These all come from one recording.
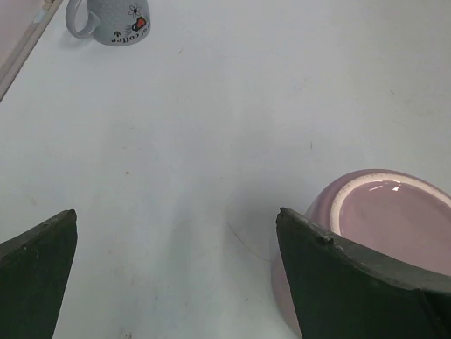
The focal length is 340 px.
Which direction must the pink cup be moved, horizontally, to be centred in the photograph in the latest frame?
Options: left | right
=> left
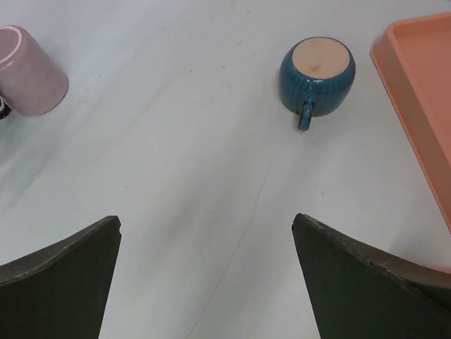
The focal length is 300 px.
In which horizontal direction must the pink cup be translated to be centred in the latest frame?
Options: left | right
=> right
